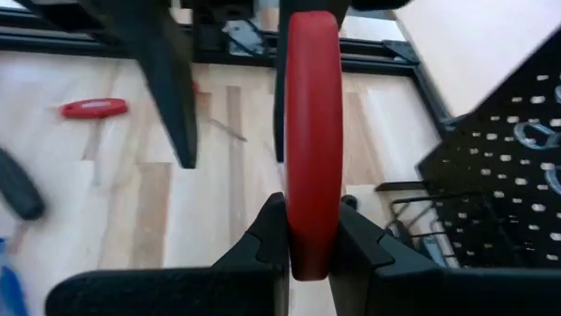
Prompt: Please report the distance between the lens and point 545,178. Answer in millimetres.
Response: 234 mm

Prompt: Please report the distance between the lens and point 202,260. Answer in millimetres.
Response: 305 mm

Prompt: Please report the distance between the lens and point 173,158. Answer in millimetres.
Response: 365 mm

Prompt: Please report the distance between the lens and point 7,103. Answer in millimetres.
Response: 368 mm

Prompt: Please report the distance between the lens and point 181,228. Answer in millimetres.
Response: 319 mm

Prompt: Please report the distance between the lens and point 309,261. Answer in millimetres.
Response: 80 mm

